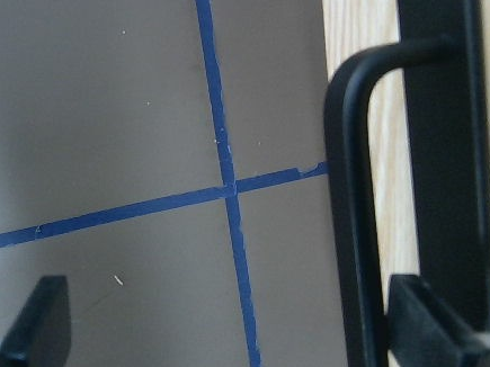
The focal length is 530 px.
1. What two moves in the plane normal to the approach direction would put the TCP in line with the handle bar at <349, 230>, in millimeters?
Right 32 millimeters, up 24 millimeters.
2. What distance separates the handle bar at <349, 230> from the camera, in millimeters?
140 millimeters.
